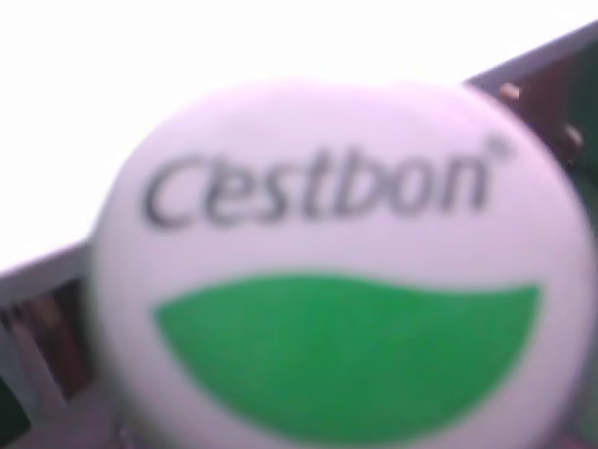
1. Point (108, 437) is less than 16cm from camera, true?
Yes.
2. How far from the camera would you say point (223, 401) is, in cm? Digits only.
5.5
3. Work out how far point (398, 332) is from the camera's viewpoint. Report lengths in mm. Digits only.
55
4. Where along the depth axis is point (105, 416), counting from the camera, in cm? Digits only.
7.9
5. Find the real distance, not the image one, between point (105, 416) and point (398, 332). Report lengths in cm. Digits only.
4.5
